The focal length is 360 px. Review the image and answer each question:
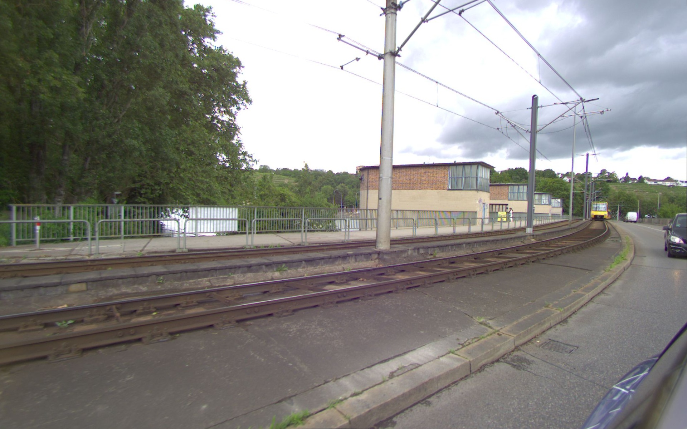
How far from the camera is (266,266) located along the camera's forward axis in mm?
7347

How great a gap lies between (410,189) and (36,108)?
28776 millimetres

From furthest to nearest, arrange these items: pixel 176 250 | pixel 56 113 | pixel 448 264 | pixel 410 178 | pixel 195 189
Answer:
pixel 410 178
pixel 195 189
pixel 56 113
pixel 176 250
pixel 448 264

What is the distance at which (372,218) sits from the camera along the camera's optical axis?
38.4 metres

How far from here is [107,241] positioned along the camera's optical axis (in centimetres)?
1164

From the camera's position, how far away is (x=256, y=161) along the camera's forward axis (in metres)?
35.4

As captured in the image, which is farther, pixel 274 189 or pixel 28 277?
pixel 274 189

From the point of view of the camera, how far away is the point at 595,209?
2680 inches

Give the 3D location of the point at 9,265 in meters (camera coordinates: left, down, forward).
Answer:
(6.82, 1.09, 7.34)

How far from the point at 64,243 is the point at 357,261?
30.4 feet

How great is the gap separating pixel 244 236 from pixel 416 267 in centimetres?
865

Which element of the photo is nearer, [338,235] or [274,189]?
[338,235]

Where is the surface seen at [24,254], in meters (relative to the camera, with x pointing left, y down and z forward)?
(7.65, 1.04, 8.65)

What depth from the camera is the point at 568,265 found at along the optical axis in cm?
876

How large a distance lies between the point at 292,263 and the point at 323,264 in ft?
2.71

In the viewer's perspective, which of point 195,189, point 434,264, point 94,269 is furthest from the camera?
point 195,189

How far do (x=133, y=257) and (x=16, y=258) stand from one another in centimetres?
279

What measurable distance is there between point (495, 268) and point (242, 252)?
6.67 metres

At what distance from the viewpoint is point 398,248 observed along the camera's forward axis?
9619mm

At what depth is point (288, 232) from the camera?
1638 centimetres

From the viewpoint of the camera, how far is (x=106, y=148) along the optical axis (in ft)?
55.3

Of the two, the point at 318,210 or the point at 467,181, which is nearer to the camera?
the point at 318,210

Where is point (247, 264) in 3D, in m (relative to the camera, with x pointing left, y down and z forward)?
(1.83, 1.05, 7.09)
